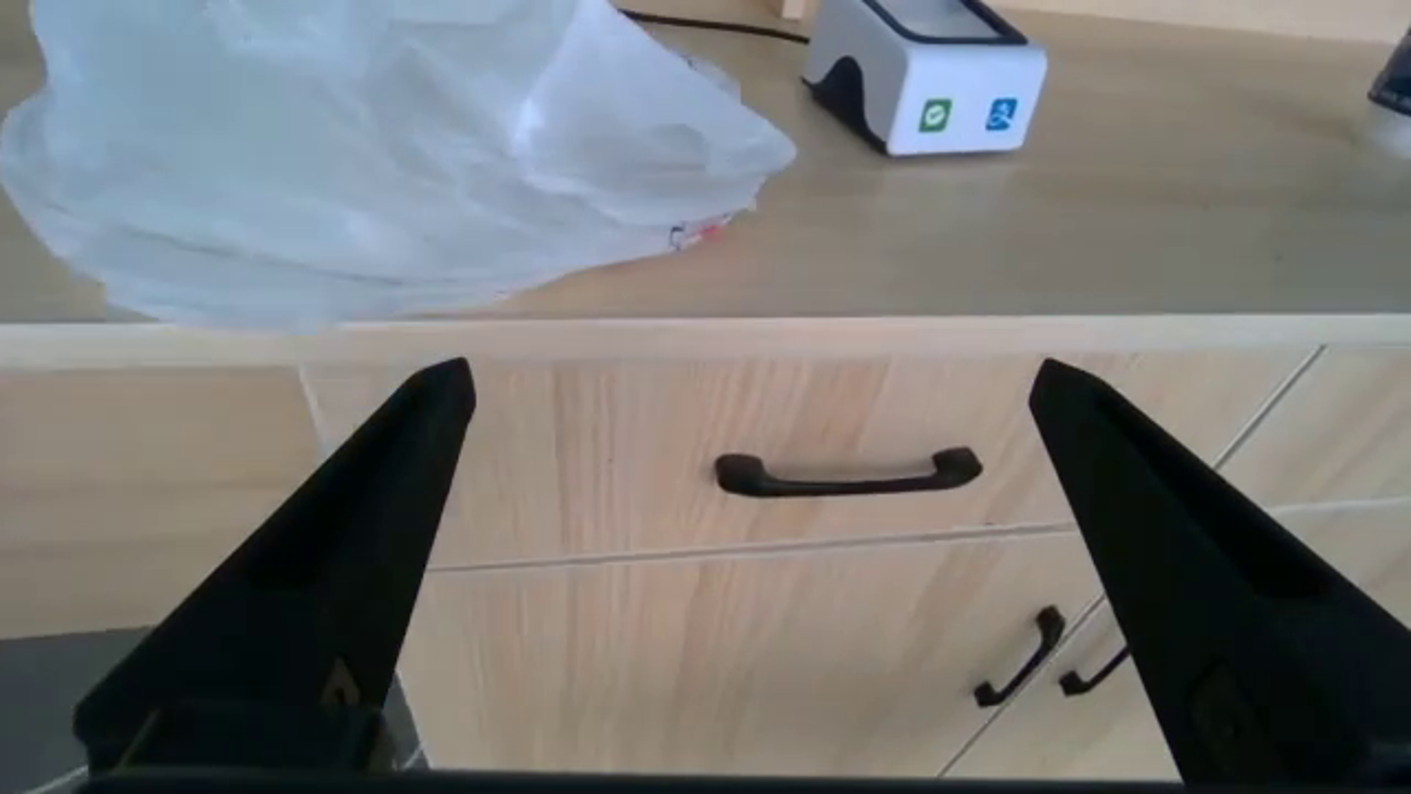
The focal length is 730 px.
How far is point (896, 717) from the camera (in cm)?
55.1
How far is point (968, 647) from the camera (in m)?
0.490
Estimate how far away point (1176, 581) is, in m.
0.094
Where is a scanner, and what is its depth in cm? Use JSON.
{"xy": [920, 82], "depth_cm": 34.8}
